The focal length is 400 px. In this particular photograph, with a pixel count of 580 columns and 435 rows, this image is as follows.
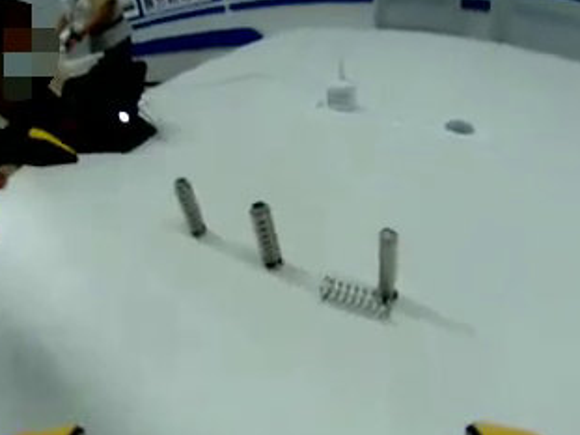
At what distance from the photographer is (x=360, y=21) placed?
2.16 meters

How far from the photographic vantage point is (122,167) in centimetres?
51.5

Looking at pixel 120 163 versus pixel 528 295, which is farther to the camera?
pixel 120 163

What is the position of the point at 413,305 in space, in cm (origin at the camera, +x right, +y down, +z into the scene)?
(8.5, 5.9, 25.5)

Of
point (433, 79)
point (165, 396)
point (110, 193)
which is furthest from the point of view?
point (433, 79)

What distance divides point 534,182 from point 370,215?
18.5 centimetres

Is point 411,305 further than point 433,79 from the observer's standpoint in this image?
No

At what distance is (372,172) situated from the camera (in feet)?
1.30

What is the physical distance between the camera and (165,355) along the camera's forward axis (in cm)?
25.1

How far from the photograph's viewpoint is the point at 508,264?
0.881ft

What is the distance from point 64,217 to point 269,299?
1.041 feet

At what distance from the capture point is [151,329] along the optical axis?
0.27m

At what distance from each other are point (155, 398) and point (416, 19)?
194.9 cm

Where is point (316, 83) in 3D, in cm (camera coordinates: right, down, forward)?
(4.7, -23.6, 65.9)

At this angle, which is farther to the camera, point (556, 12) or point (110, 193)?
point (556, 12)

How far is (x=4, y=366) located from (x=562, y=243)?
49.0 centimetres

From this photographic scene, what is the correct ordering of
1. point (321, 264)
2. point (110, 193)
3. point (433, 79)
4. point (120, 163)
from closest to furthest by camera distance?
point (321, 264), point (110, 193), point (120, 163), point (433, 79)

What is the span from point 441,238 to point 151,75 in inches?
156.17

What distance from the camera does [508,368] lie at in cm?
20.1

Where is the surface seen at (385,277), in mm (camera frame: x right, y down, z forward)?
(63, 39, 250)

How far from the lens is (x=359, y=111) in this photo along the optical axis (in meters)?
0.53

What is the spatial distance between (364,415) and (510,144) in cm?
36.6

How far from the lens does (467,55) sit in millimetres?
737
